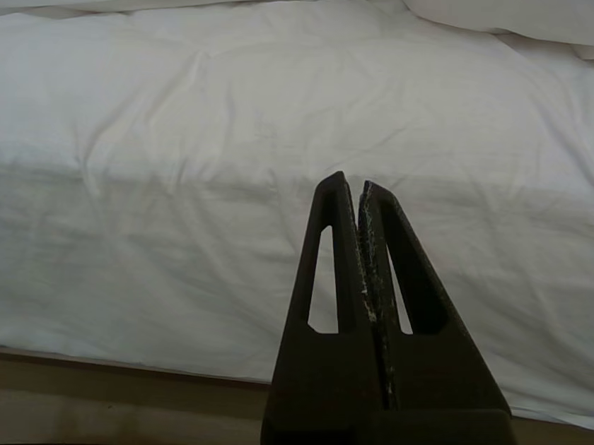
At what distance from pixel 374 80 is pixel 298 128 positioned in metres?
0.071

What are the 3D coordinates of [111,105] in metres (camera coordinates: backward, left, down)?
(-0.355, 0.141, -0.089)

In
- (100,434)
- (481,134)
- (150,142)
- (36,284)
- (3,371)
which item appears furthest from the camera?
(3,371)

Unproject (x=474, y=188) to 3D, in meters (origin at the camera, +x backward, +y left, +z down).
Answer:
(-0.298, -0.118, -0.023)

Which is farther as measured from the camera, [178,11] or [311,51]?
[178,11]

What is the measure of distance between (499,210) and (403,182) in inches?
2.64

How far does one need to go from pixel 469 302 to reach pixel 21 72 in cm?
39.5

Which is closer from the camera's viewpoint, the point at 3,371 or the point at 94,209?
the point at 94,209

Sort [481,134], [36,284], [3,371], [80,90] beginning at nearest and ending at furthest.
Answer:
[481,134] → [80,90] → [36,284] → [3,371]

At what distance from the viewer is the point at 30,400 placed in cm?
78.4

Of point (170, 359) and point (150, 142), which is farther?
point (170, 359)

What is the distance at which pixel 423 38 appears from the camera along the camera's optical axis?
39.9 centimetres

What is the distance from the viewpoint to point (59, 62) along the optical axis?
38.7 cm

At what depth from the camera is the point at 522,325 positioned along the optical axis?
1.079 feet

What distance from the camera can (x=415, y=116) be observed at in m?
0.312

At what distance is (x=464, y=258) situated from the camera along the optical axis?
0.312 metres

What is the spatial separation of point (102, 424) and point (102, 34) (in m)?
0.605

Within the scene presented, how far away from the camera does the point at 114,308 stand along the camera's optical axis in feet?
1.349

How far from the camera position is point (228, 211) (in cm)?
33.0

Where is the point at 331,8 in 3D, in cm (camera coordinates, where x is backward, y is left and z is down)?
(-46.2, -3.5, -21.8)

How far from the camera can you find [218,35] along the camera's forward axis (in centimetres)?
41.8

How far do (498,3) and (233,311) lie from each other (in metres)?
0.327

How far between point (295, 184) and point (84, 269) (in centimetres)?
20.4
